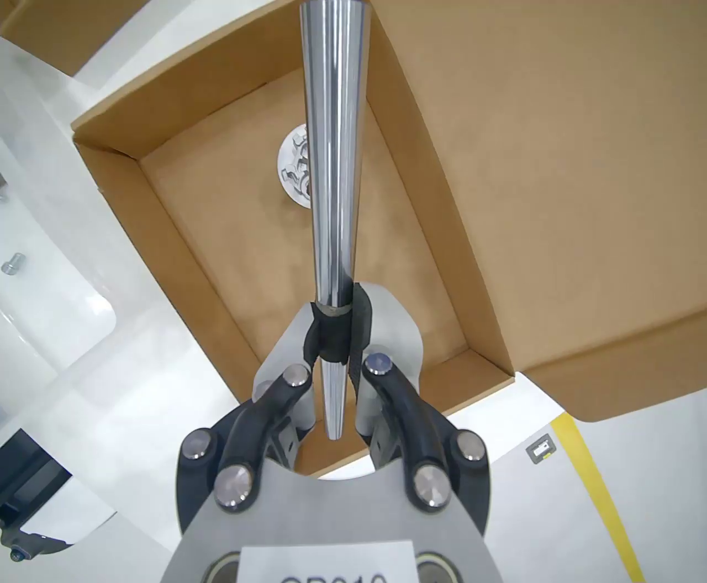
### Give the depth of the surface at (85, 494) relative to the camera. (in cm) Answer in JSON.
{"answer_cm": 56.4}

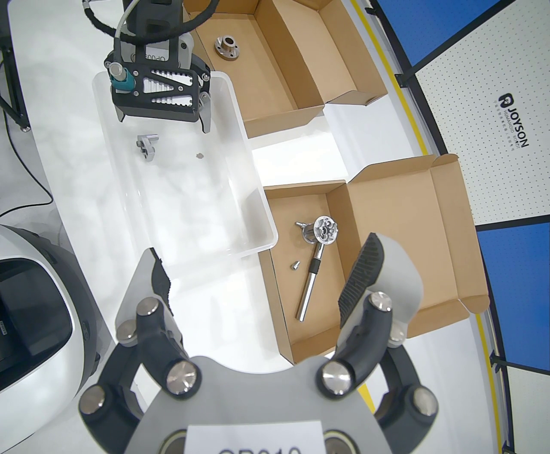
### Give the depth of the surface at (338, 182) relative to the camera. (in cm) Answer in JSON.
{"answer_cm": 43.1}

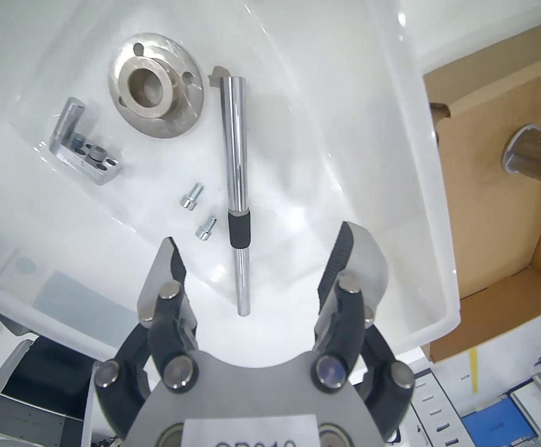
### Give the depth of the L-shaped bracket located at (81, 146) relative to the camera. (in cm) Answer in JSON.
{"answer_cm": 13.2}

